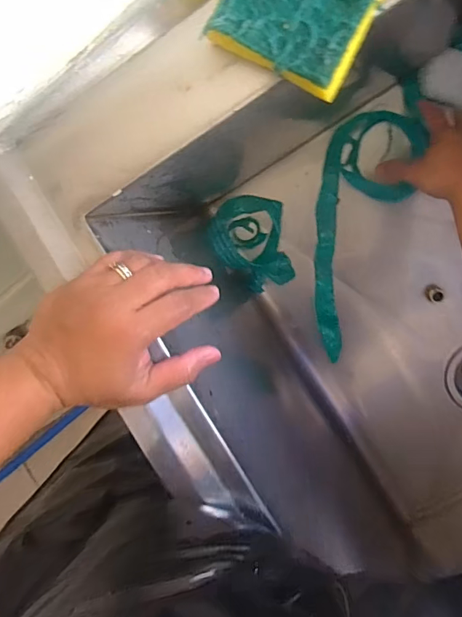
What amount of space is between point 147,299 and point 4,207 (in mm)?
133

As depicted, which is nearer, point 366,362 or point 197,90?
point 197,90

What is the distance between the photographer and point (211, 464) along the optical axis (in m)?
0.369

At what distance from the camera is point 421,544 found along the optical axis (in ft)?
2.385

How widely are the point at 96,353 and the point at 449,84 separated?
0.543 meters

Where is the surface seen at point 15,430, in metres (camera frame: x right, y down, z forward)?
(-0.134, 0.072, 0.307)

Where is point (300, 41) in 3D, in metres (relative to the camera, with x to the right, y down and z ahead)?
(0.044, -0.171, 0.266)

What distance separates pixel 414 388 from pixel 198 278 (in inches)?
20.17

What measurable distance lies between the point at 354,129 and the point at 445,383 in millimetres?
415

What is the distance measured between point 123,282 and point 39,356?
75 mm

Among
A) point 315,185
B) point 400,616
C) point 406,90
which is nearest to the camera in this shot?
point 400,616

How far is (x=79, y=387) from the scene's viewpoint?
1.054 feet

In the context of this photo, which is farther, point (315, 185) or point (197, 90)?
point (315, 185)

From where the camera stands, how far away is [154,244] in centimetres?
44.3

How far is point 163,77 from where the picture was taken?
310 millimetres

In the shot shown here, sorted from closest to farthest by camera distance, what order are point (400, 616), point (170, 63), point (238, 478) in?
point (400, 616), point (170, 63), point (238, 478)

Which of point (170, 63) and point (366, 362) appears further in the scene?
point (366, 362)

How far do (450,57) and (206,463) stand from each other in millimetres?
553

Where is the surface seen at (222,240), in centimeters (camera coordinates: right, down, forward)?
(-1.1, -10.1, 64.0)

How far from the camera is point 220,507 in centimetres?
37.0

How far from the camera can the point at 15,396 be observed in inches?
12.21

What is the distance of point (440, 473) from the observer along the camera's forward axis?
0.725m

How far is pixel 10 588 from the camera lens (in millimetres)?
414
